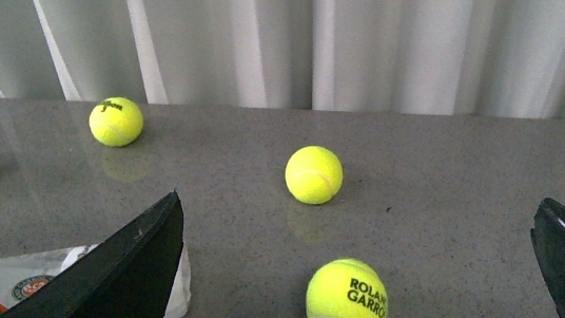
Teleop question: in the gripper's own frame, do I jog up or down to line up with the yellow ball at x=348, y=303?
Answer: down
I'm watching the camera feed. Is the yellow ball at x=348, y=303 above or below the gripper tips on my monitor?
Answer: below
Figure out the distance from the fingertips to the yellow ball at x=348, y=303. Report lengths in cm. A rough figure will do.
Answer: 25 cm
